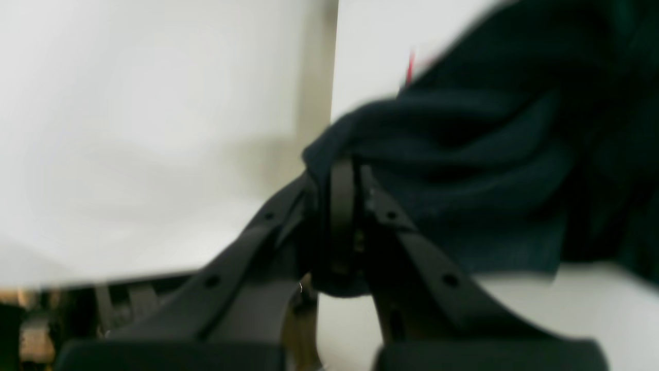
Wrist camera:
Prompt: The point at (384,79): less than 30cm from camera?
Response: No.

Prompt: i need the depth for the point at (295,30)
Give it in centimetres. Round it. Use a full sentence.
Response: The point at (295,30) lies at roughly 56cm from the camera.

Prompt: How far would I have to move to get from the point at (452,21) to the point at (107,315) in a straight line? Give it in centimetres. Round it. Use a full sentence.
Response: The direct distance between the point at (452,21) and the point at (107,315) works out to 119cm.

